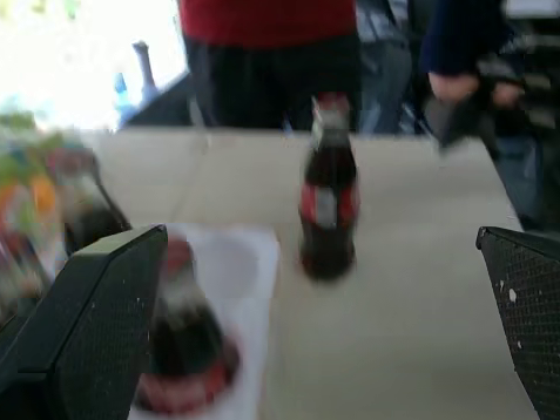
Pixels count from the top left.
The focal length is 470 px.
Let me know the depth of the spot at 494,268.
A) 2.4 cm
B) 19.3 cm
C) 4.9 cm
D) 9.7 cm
D) 9.7 cm
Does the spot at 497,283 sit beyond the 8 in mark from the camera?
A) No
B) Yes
A) No
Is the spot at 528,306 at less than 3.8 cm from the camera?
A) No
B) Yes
A) No
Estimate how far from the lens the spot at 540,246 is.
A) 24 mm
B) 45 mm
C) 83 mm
C) 83 mm
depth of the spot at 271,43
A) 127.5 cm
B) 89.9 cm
B) 89.9 cm
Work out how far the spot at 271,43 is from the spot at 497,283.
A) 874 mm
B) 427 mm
A) 874 mm
